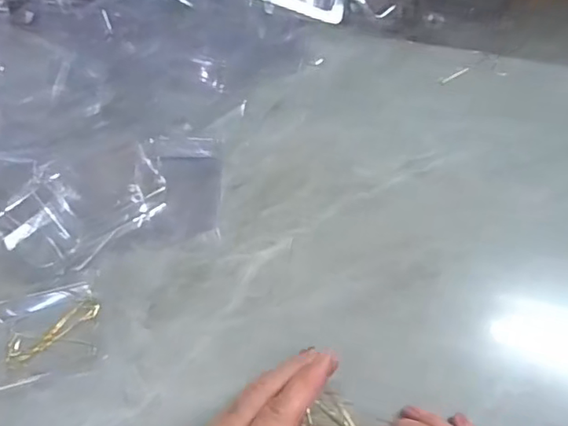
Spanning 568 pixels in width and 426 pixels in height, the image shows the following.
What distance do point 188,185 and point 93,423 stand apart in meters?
0.190

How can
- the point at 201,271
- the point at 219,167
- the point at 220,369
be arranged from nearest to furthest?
the point at 220,369 < the point at 201,271 < the point at 219,167

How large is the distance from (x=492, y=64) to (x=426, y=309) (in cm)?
26.7

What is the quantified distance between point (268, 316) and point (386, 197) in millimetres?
141

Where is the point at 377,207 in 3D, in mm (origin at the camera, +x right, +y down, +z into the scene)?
(74, -5, 458)

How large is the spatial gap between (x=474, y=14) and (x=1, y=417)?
53.4 centimetres

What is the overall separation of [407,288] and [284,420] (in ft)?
0.515

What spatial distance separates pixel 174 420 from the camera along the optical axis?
0.360 metres

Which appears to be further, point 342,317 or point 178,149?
point 178,149

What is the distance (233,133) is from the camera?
48.5 cm

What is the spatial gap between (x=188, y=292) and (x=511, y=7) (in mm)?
432

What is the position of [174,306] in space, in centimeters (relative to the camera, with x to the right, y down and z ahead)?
(-7.9, 6.6, 40.2)

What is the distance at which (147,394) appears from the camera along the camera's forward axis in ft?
1.200

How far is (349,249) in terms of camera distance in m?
0.434

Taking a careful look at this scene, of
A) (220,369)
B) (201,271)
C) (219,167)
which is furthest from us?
(219,167)

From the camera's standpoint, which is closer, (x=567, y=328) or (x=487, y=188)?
(x=567, y=328)

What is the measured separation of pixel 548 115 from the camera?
1.679 feet

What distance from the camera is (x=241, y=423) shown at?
0.304 meters

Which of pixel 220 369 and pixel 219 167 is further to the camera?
pixel 219 167

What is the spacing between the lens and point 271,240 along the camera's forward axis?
0.433 m

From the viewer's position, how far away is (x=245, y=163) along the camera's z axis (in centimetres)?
47.2

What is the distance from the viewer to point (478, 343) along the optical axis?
397 millimetres

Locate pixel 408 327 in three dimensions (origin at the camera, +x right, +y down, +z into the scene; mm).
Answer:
(85, 79, 399)
